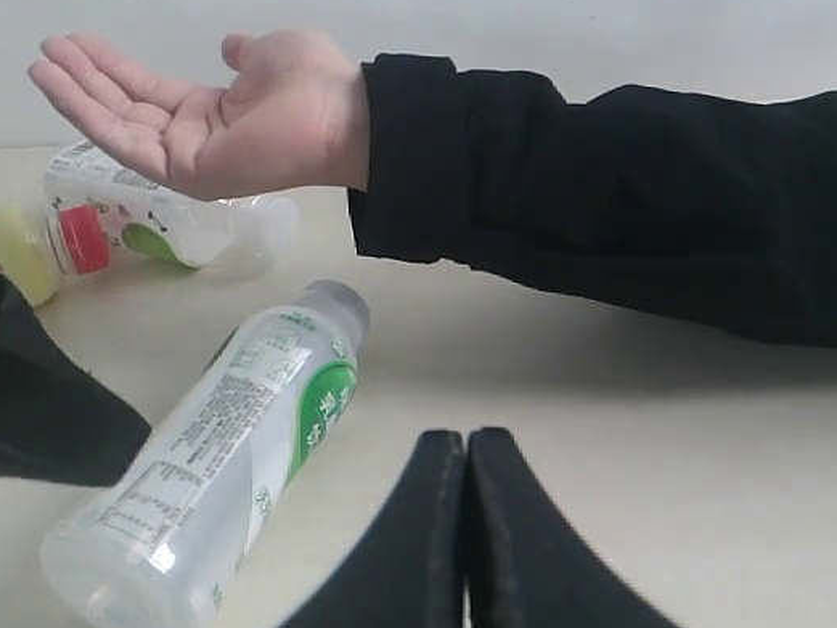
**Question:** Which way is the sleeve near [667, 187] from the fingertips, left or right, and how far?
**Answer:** Right: 8.2 cm.

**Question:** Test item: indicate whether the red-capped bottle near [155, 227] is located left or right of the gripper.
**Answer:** Left.

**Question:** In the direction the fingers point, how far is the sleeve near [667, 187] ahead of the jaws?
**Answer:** 19.6 cm.

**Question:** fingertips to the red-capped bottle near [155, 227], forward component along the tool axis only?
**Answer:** 33.9 cm.

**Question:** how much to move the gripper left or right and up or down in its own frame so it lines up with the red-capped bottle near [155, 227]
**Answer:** Left: 17.1 cm and down: 6.4 cm.

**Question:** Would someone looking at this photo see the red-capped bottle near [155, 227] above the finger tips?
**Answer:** Yes.

